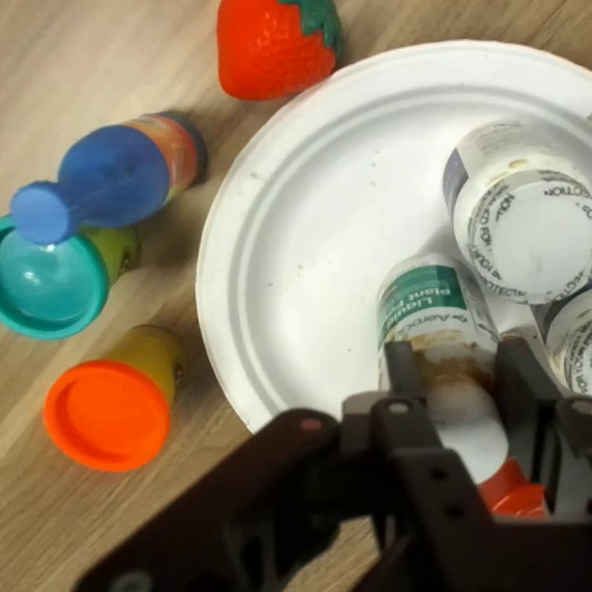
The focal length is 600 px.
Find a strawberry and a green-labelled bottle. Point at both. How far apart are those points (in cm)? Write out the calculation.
Strawberry: pixel (273, 49), depth: about 20.4 cm
Green-labelled bottle: pixel (427, 289), depth: about 20.2 cm
Offset across the image: about 9.6 cm
Depth offset = 20.4 - 20.2 = 0.2 cm
Total distance = sqrt(offset across the image^2 + depth offset^2) = sqrt(9.6^2 + 0.2^2) = 9.6 cm
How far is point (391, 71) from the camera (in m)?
0.22
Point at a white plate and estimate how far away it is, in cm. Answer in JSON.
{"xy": [308, 263], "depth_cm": 27.6}
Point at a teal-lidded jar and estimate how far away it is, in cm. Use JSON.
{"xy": [39, 283], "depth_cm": 23.5}
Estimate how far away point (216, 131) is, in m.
0.26
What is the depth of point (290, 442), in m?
0.11
